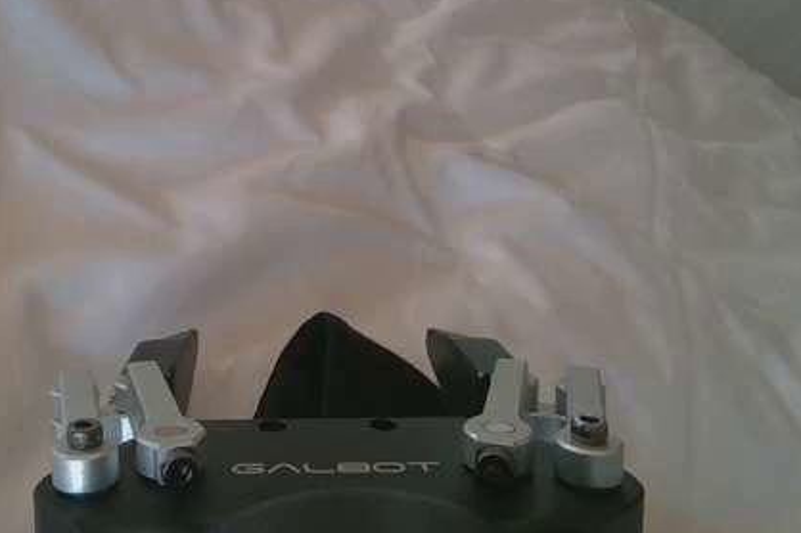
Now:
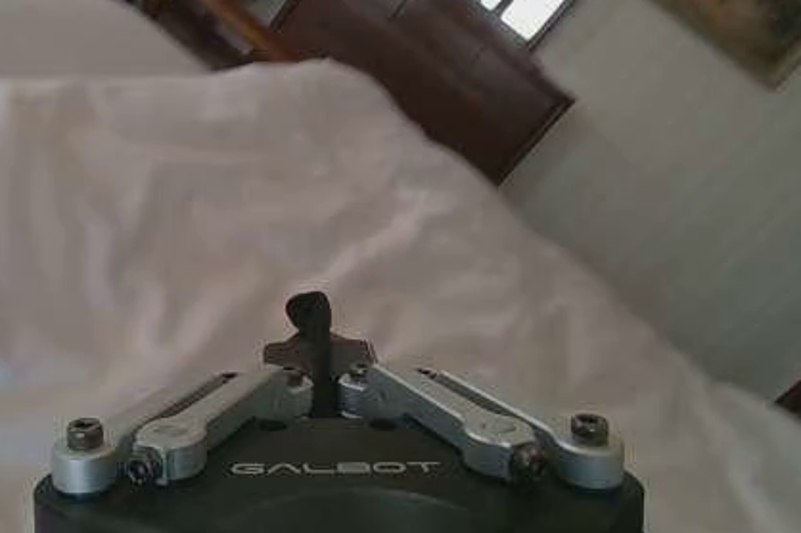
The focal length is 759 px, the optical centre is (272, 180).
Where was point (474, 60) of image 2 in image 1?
out of view
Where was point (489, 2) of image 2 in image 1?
out of view
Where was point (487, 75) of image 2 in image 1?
out of view
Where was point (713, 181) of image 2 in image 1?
out of view
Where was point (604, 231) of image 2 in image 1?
[701, 4]
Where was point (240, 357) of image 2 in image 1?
[360, 78]
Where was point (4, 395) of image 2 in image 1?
[126, 102]
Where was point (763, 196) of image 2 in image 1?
out of view
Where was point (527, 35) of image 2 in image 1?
out of view
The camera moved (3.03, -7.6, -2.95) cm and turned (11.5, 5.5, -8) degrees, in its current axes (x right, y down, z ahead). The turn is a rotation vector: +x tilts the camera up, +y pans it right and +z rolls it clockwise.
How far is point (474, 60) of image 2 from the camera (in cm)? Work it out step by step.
Same point in image 1: out of view, so can't triangulate
Depth ≈ 296.0 cm
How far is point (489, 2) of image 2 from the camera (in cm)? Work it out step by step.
Same point in image 1: out of view, so can't triangulate
Depth ≈ 333.0 cm
